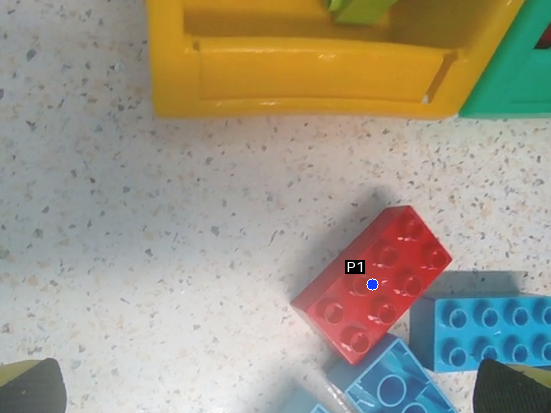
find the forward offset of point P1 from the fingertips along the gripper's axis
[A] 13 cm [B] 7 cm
B
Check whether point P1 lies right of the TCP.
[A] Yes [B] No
A
